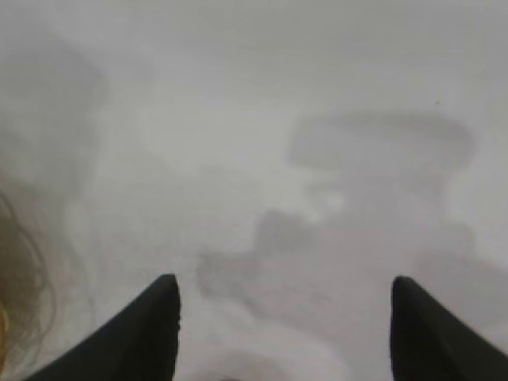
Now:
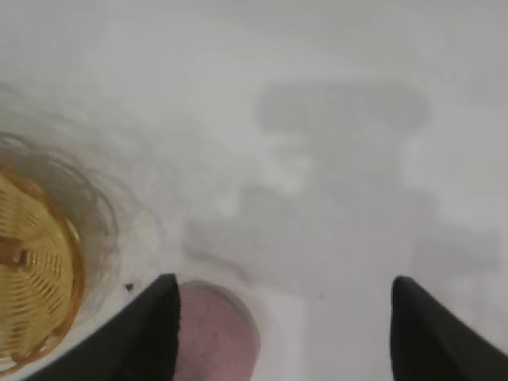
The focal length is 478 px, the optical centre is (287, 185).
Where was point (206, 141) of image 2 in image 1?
[233, 226]
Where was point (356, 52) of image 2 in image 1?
[387, 124]
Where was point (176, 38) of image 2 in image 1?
[199, 122]
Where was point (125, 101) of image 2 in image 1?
[150, 188]
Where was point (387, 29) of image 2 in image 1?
[419, 98]
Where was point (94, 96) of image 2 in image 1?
[118, 185]
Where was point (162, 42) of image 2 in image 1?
[185, 127]
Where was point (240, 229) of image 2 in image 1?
[274, 320]
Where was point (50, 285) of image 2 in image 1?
out of view
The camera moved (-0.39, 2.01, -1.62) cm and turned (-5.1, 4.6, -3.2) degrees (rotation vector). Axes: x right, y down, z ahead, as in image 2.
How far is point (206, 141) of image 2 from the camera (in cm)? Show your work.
In image 1: (233, 226)
Lens distortion: small
With the camera's turn undone = (233, 226) rotated by (5.1, -4.6, 3.2) degrees = (193, 179)
Shift in y = 179 − 141 = 38 px
Pixels from centre = 179 − 185 = -6 px
Depth = (focal length × move down − pixels from centre × move ahead) ÷ shift = (478 × 2.01 − (-6) × (-1.62)) ÷ 38 = (960.78 − 9.72) ÷ 38 = 951.06 ÷ 38 = 25.0 cm
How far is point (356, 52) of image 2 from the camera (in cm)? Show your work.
In image 1: (387, 124)
Lens distortion: small
With the camera's turn undone = (387, 124) rotated by (5.1, -4.6, 3.2) degrees = (353, 86)
Shift in y = 86 − 52 = 34 px
Pixels from centre = 86 − 185 = -99 px
Depth = (focal length × move down − pixels from centre × move ahead) ÷ shift = (478 × 2.01 − (-99) × (-1.62)) ÷ 34 = (960.78 − 160.38) ÷ 34 = 800.4 ÷ 34 = 23.5 cm
